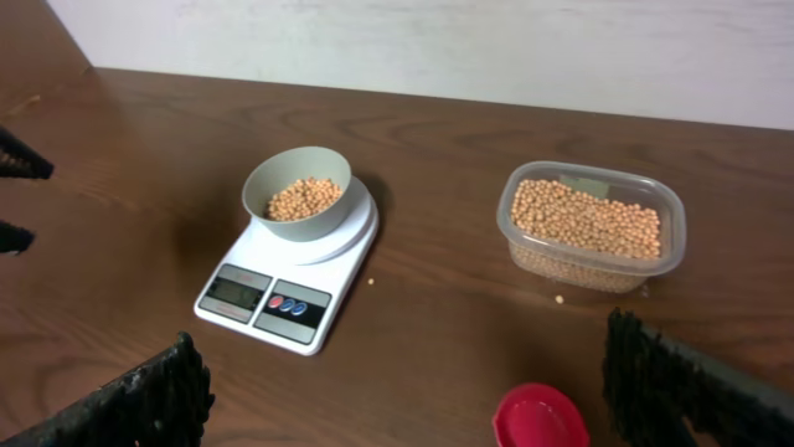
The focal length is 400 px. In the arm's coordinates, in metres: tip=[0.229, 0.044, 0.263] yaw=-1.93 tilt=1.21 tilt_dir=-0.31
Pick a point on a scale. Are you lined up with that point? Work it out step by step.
Scale: at (279, 281)
Spot straight below the gripper: below the picture
Error right in the picture ≈ -0.150 m
Error up in the picture ≈ 0.212 m
Picture right, in the arm's axes = (cos(yaw), sin(yaw)) = (cos(-1.93), sin(-1.93)) = (-0.352, -0.936)
Picture up, in the arm's axes = (-sin(yaw), cos(yaw)) = (0.936, -0.352)
Move = error right * picture right + error up * picture up = -0.150 * (-0.352, -0.936) + 0.212 * (0.936, -0.352) = (0.251, 0.066) m
New position = tip + move = (0.229, 0.044) + (0.251, 0.066) = (0.480, 0.110) m
Length of the move = sqrt(0.251^2 + 0.066^2) = 0.260 m
Lined up (within 0.02 m)? 0.260 >= 0.02, so no
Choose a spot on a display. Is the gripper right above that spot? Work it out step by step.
Display: at (241, 296)
Spot straight below the gripper: below the picture
Error right in the picture ≈ -0.192 m
Error up in the picture ≈ 0.198 m
Picture right, in the arm's axes = (cos(yaw), sin(yaw)) = (cos(-1.93), sin(-1.93)) = (-0.352, -0.936)
Picture up, in the arm's axes = (-sin(yaw), cos(yaw)) = (0.936, -0.352)
Move = error right * picture right + error up * picture up = -0.192 * (-0.352, -0.936) + 0.198 * (0.936, -0.352) = (0.253, 0.110) m
New position = tip + move = (0.229, 0.044) + (0.253, 0.110) = (0.482, 0.154) m
Length of the move = sqrt(0.253^2 + 0.110^2) = 0.276 m
Lined up (within 0.02 m)? 0.276 >= 0.02, so no
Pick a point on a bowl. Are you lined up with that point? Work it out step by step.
Bowl: at (307, 162)
Spot straight below the gripper: below the picture
Error right in the picture ≈ -0.127 m
Error up in the picture ≈ 0.341 m
Picture right, in the arm's axes = (cos(yaw), sin(yaw)) = (cos(-1.93), sin(-1.93)) = (-0.352, -0.936)
Picture up, in the arm's axes = (-sin(yaw), cos(yaw)) = (0.936, -0.352)
Move = error right * picture right + error up * picture up = -0.127 * (-0.352, -0.936) + 0.341 * (0.936, -0.352) = (0.364, -0.001) m
New position = tip + move = (0.229, 0.044) + (0.364, -0.001) = (0.593, 0.043) m
Length of the move = sqrt(0.364^2 + (-0.001)^2) = 0.364 m
Lined up (within 0.02 m)? 0.364 >= 0.02, so no
